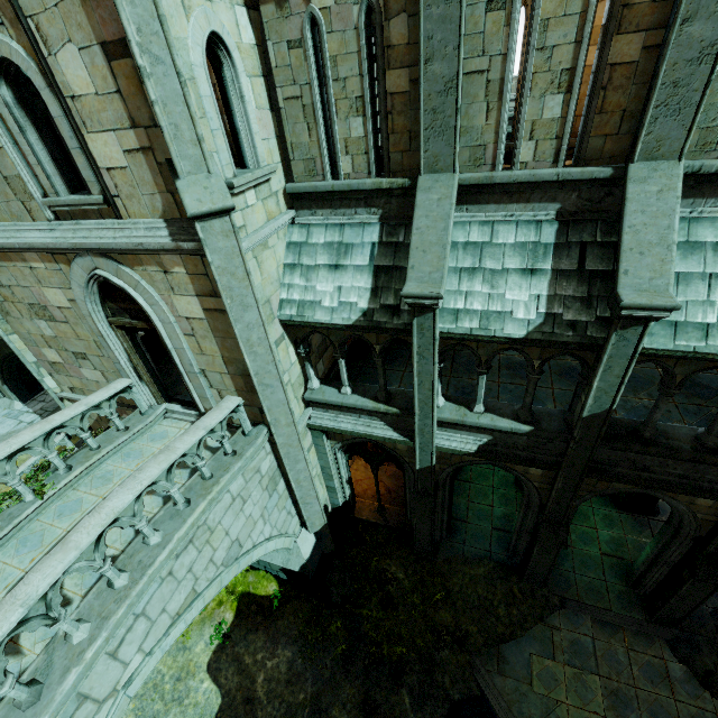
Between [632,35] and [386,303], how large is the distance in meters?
5.07

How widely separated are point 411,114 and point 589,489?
8720mm

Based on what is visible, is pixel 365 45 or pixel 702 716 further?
pixel 702 716

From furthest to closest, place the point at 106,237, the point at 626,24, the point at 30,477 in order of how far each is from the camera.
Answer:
the point at 30,477 > the point at 106,237 > the point at 626,24

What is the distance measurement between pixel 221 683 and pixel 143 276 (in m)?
10.7

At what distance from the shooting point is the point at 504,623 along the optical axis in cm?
1001

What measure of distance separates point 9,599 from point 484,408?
803cm

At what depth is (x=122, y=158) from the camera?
5551 millimetres

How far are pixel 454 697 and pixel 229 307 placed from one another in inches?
438

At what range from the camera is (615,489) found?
8.02 m

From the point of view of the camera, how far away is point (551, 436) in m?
7.49

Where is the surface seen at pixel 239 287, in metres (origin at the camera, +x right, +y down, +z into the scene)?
(-2.03, -1.21, 6.11)

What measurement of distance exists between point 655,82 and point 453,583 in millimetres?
12156

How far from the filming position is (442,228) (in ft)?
20.5

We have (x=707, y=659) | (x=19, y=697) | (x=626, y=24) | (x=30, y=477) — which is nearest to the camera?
(x=19, y=697)

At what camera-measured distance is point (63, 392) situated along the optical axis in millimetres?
10609

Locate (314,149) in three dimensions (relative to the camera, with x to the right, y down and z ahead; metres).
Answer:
(-0.86, -4.07, 6.98)

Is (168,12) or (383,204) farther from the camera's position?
(383,204)

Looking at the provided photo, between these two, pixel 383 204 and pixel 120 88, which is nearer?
pixel 120 88

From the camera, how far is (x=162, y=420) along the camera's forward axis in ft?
30.5

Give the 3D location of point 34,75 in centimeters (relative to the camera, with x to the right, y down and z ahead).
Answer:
(-474, -413, 523)

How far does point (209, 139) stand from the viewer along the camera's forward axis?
5.52 metres

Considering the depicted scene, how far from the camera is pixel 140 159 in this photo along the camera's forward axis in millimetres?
5465
